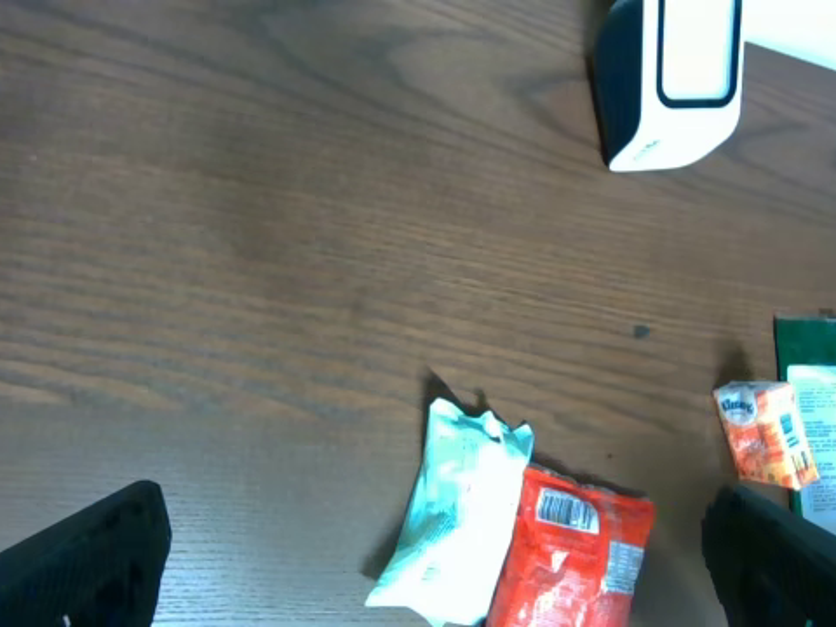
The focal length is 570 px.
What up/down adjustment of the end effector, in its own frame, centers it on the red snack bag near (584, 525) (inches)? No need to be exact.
8 inches down.
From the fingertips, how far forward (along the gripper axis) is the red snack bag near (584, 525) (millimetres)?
About 197 millimetres.
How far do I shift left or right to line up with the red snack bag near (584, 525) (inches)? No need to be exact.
4 inches right.
